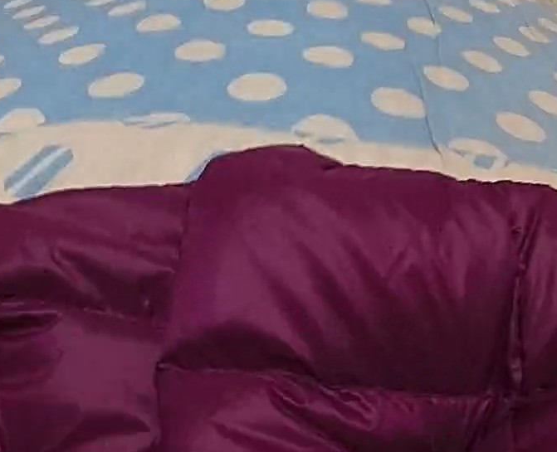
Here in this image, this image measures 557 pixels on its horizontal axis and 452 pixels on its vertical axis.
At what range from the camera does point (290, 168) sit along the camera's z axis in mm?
117

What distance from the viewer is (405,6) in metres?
0.38

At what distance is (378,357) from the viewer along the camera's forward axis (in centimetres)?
9.8

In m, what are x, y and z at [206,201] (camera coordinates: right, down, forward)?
(-0.016, -0.006, 0.114)

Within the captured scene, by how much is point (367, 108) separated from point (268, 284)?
164mm

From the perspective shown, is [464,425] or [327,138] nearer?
[464,425]

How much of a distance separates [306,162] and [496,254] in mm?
48

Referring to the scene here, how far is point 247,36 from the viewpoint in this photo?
0.990 ft

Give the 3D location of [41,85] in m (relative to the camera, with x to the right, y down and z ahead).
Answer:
(-0.128, -0.083, 0.255)

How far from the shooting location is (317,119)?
229 mm

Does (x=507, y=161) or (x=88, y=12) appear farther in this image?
(x=88, y=12)

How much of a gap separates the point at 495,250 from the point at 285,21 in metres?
0.27

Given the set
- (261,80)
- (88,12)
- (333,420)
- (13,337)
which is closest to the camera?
(333,420)

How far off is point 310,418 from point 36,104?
0.717ft

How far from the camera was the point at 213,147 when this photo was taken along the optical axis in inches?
8.15

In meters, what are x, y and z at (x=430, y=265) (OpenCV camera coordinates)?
(0.031, 0.007, 0.101)

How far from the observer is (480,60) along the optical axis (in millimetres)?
307

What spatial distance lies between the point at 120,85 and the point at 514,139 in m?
0.20

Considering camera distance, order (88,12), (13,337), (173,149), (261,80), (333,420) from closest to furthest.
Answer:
(333,420) < (13,337) < (173,149) < (261,80) < (88,12)

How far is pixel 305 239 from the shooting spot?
0.10m

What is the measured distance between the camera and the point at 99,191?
0.455ft

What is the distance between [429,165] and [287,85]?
8.5cm

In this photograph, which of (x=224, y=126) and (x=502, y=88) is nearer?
(x=224, y=126)
